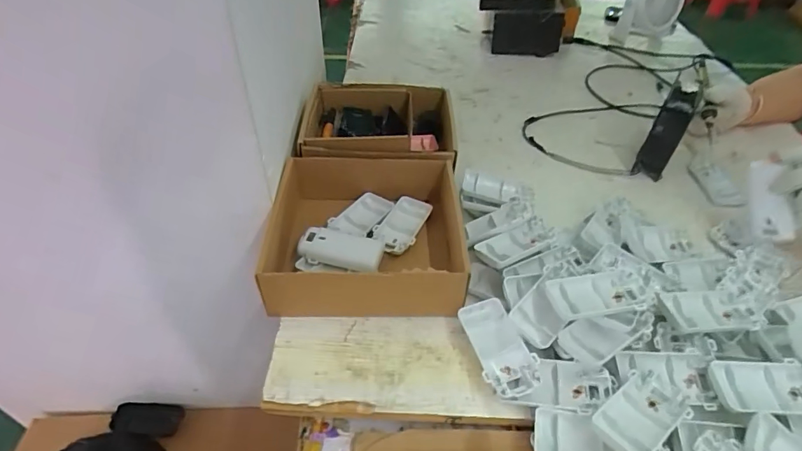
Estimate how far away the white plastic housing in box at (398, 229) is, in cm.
56.7
